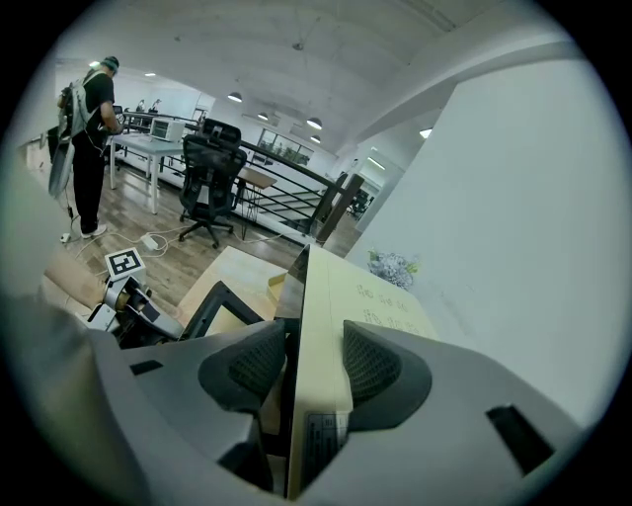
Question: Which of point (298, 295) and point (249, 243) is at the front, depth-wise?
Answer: That's point (298, 295).

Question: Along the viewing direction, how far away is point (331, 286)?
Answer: I'd estimate 14.6 centimetres.

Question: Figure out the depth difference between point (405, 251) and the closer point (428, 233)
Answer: That's about 7.5 centimetres.

